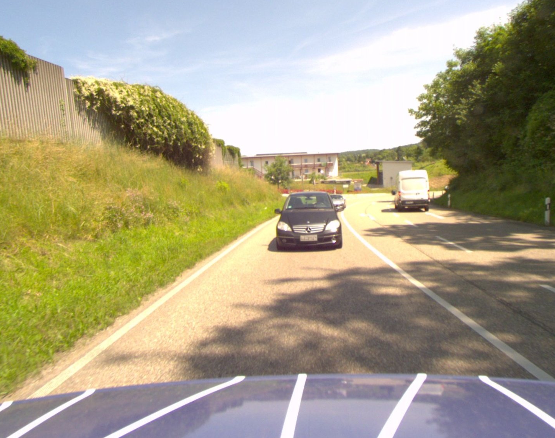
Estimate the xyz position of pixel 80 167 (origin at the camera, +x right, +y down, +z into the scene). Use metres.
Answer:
(-6.39, -1.72, 12.02)

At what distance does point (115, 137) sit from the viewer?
732 inches

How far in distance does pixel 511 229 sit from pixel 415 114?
1276 inches

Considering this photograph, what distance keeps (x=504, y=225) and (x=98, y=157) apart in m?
16.4

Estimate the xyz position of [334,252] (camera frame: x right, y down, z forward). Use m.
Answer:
(1.58, 0.88, 9.39)

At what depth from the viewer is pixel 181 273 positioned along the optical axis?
741 centimetres

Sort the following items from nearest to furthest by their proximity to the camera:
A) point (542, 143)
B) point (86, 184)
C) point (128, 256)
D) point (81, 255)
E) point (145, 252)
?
point (81, 255), point (128, 256), point (145, 252), point (86, 184), point (542, 143)

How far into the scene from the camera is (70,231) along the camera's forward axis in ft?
27.5

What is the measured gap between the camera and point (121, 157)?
54.2 ft

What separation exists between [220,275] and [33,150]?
9.37 m

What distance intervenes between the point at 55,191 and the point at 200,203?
790cm

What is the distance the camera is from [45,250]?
7.36 metres

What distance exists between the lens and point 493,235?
11.1 meters

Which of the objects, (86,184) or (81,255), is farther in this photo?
(86,184)

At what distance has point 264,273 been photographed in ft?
24.7

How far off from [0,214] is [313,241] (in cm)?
657

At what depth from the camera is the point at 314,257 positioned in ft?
28.9

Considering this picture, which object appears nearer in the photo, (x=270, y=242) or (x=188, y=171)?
(x=270, y=242)

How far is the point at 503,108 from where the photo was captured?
24445 millimetres

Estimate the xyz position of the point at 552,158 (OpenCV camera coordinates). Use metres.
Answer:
(14.57, -3.20, 17.46)

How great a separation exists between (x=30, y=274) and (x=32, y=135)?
9628 millimetres

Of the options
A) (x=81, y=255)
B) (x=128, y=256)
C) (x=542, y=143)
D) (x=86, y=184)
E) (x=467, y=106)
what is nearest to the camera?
(x=81, y=255)

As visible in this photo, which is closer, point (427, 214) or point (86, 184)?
point (86, 184)
